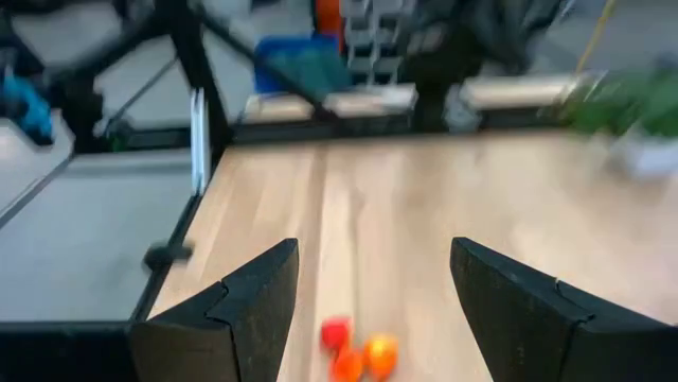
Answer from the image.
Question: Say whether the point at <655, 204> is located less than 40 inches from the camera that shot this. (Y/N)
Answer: Y

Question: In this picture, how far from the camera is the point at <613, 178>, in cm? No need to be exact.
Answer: The point at <613, 178> sits about 47 centimetres away.

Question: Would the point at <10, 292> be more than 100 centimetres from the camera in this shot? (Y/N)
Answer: Y

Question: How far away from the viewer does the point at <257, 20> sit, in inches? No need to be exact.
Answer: It's about 162 inches away.

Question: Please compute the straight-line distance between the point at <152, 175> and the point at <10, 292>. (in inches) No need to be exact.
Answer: Looks like 32 inches.

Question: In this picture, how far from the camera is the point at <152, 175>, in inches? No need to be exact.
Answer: Roughly 79 inches.

